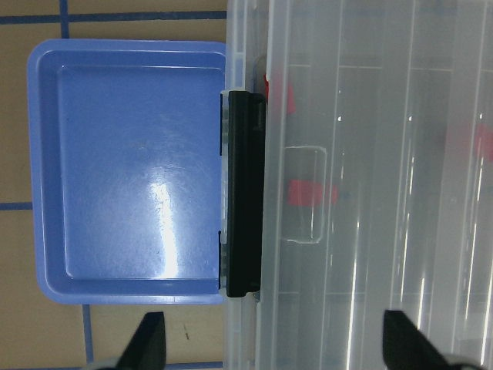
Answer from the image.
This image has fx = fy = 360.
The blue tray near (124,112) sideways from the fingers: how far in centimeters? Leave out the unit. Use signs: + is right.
-17.4
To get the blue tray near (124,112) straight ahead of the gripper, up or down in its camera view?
up
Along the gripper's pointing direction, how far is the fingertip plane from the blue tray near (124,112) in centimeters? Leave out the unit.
31.8
